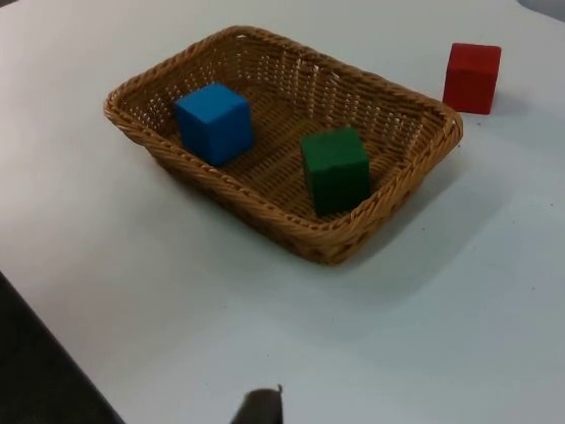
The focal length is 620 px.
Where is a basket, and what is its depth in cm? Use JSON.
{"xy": [328, 248], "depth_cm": 48.2}
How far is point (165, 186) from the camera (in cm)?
58.8
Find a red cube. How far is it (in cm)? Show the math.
Pixel: (471, 76)
Endpoints: (445, 74), (496, 81)
Span in pixels = √((496 - 445)² + (81 - 74)²) = 51 px
Actual span ≈ 4.9 cm
Depth = focal length × actual span / span in pixels = 620 × 4.9 / 51 = 59.6 cm
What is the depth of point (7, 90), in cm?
70.9
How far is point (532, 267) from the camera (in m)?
0.502
